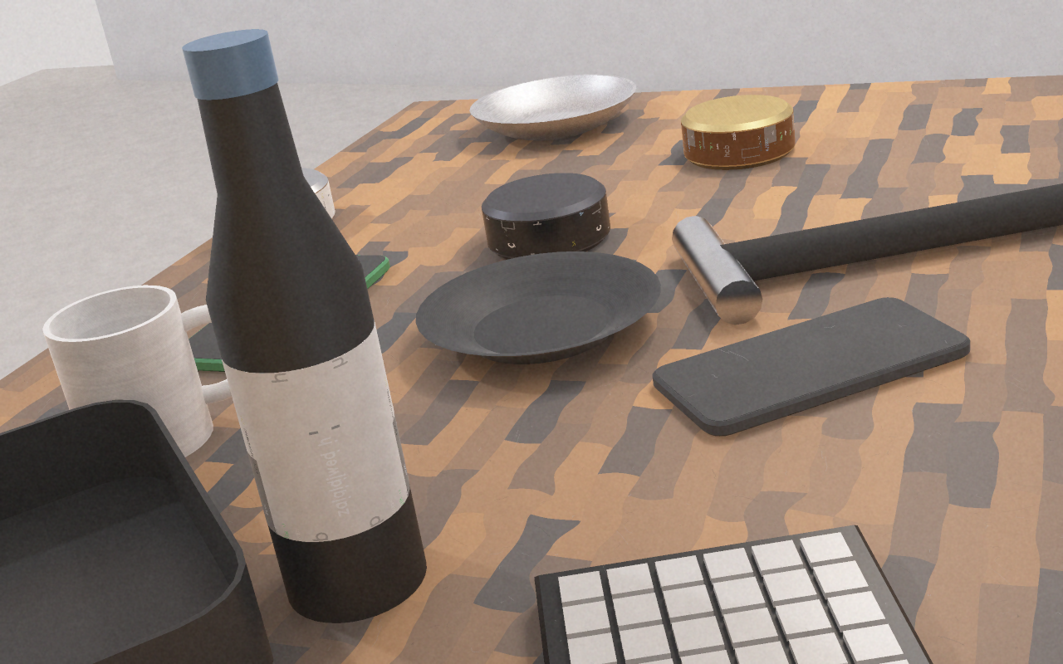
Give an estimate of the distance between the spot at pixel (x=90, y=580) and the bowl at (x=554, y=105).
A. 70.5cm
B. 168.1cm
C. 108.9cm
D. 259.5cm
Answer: A. 70.5cm
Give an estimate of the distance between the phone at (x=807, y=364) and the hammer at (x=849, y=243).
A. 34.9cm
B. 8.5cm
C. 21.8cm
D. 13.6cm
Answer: D. 13.6cm
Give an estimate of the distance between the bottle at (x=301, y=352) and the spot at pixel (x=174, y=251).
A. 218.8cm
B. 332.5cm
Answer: B. 332.5cm
